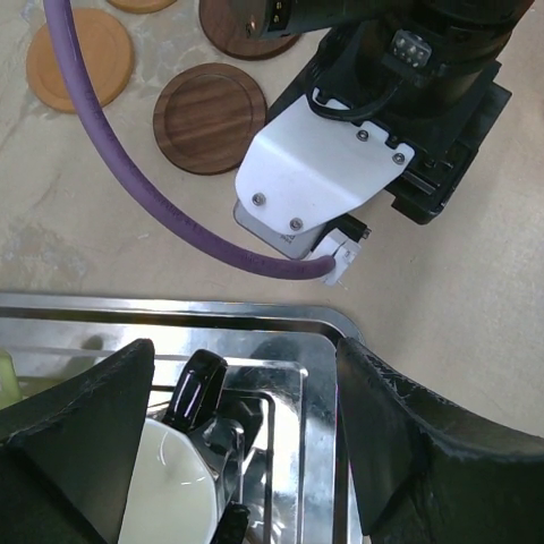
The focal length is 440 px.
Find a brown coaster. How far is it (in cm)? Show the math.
Pixel: (211, 110)
Endpoints: (177, 166), (237, 69)
Size in the image = √((237 − 177)² + (166 − 69)²) = 114 px
Physical size ≈ 8.9 cm
Distance = focal length × physical size ÷ size in the image = 440 × 8.9 ÷ 114 = 34.4 cm
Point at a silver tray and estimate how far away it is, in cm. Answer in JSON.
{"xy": [279, 348], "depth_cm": 32.1}
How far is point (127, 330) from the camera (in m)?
0.333
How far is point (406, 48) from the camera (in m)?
0.172
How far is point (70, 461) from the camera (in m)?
0.084
